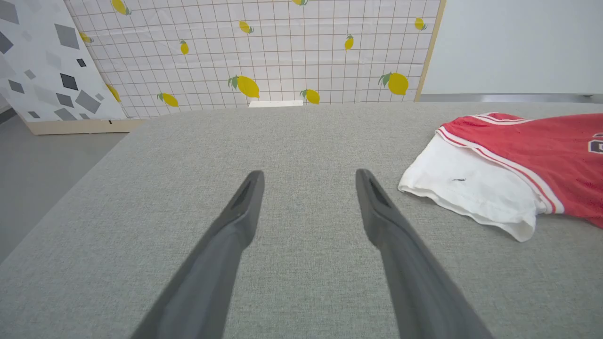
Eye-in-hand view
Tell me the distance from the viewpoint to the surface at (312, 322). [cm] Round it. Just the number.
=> 16
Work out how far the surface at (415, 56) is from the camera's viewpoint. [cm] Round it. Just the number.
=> 83
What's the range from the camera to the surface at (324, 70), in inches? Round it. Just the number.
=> 34
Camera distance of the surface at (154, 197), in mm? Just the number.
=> 262
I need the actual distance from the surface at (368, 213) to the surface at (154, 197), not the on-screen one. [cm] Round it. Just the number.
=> 26
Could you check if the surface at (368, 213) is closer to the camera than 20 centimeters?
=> yes
